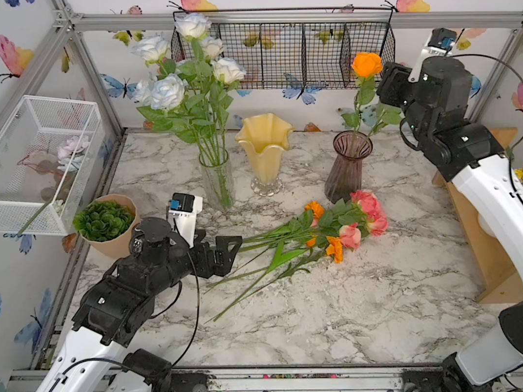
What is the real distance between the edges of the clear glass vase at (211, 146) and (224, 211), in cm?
20.5
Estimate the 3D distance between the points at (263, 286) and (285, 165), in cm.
39.1
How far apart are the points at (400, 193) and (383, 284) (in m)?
0.293
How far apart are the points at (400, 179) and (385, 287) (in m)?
0.344
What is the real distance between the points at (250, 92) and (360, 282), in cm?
64.4
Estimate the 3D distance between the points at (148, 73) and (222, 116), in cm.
18.2
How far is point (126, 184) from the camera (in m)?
1.103
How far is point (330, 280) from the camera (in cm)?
91.0
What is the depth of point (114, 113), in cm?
120.7
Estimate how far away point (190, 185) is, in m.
1.098
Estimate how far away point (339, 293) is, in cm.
89.3
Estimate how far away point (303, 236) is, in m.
0.950
